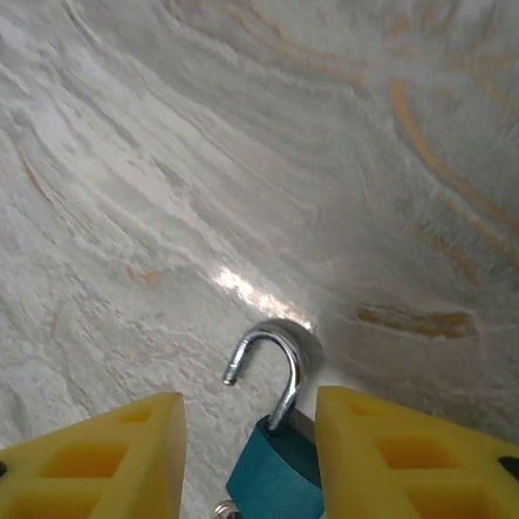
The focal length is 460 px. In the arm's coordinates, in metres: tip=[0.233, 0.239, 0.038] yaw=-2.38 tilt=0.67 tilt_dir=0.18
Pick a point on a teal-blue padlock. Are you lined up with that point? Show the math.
Teal-blue padlock: at (279, 476)
Where the gripper would land, going straight down: (299, 375)
Gap right in the image ≈ -0.002 m
Gap up in the image ≈ -0.023 m
Image right, in the arm's axes = (cos(yaw), sin(yaw)) = (cos(-2.38), sin(-2.38)) = (-0.724, -0.690)
Image up, in the arm's axes = (-sin(yaw), cos(yaw)) = (0.690, -0.724)
Move = gap right * image right + gap up * image up = -0.002 * (-0.724, -0.690) + (-0.023) * (0.690, -0.724) = (-0.014, 0.018) m
New position = tip + move = (0.233, 0.239) + (-0.014, 0.018) = (0.219, 0.257) m
Length of the move = sqrt((-0.014)^2 + 0.018^2) = 0.023 m
Lined up (within 0.02 m)? 0.023 >= 0.02, so no
